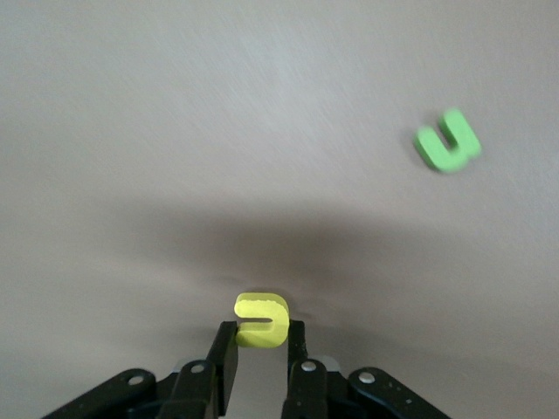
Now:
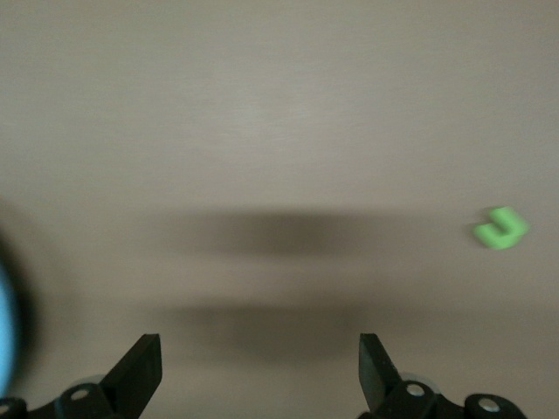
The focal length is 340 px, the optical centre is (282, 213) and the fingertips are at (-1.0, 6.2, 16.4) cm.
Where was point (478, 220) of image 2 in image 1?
[425, 126]
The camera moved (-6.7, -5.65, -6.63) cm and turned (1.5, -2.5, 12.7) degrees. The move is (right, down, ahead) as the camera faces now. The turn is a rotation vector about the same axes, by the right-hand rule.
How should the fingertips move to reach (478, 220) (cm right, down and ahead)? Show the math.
Same point in image 1: (425, 126)
Lens distortion: small
Without the rotation = (425, 126) rotated by (-1.5, 2.5, -12.7) degrees = (419, 103)
Shift in y = 103 - 220 = -117 px
Pixels from centre = 103 - 213 = -110 px
Depth = (focal length * move down - pixels from centre * move ahead) / shift = (340 * (-5.65) - (-110) * (-6.63)) / (-117) = (-1921 - 729.3) / (-117) = -2650.3 / (-117) = 22.7 cm
Right of the camera ~ 13.3 cm
Down from the camera ~ 0.5 cm
From the fingertips = (right, down, depth) - fingertips = (13.3, 0.5, 22.7) - (-1.0, 6.2, 16.4) = (14.3, -5.7, 6.3) cm
Would the fingertips close on that exact spot? no
